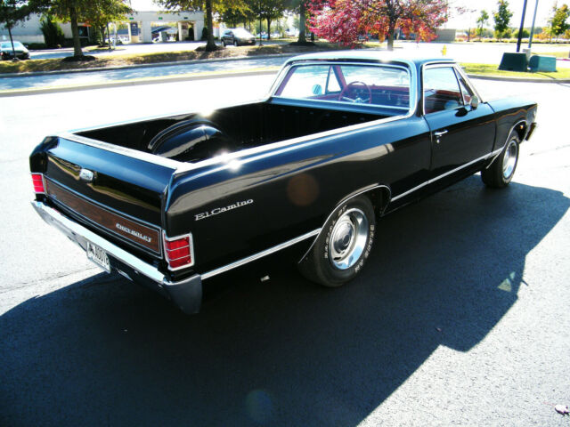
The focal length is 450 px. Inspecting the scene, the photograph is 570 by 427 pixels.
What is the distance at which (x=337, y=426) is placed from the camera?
222 centimetres

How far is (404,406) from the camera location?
2359 mm

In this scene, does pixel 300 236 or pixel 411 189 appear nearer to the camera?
pixel 300 236

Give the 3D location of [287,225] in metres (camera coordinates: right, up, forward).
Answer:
(0.01, -0.07, 2.71)

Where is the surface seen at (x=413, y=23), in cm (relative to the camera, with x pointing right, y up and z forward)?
(553, 817, 1920)

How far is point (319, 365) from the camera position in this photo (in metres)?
2.66

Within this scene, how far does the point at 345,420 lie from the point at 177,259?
3.87ft

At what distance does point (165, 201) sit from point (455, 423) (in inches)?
72.3

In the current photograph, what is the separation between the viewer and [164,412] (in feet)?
7.59

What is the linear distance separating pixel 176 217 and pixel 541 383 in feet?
7.29

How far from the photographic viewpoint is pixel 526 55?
774 inches

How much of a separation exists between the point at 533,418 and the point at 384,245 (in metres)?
2.09

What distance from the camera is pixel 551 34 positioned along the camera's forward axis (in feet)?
174

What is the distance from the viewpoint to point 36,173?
334 centimetres

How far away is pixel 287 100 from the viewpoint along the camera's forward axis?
15.7 ft

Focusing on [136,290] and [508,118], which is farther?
[508,118]

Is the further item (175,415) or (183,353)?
(183,353)

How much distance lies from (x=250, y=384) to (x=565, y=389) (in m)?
1.76

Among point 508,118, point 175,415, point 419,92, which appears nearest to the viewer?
point 175,415

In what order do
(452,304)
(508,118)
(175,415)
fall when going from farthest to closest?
(508,118), (452,304), (175,415)

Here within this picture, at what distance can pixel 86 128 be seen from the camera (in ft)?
11.2

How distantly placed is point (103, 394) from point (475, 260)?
10.2 ft

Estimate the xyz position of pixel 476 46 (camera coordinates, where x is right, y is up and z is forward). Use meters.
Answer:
(19.46, 17.01, 45.53)
